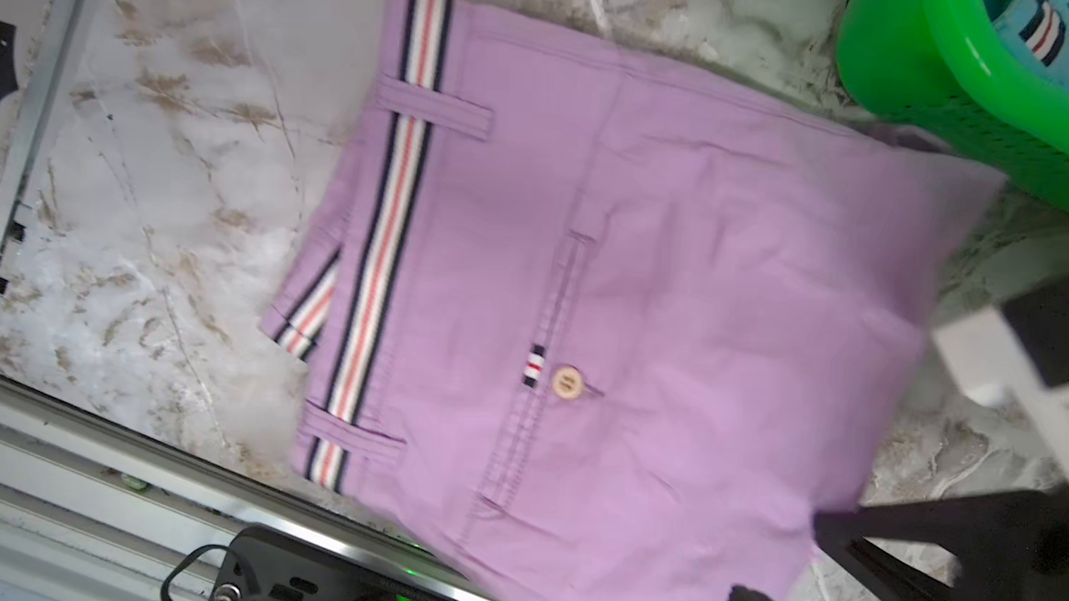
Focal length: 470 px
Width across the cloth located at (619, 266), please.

Probably around 299 mm.

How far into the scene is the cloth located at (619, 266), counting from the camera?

Depth: 233 mm.

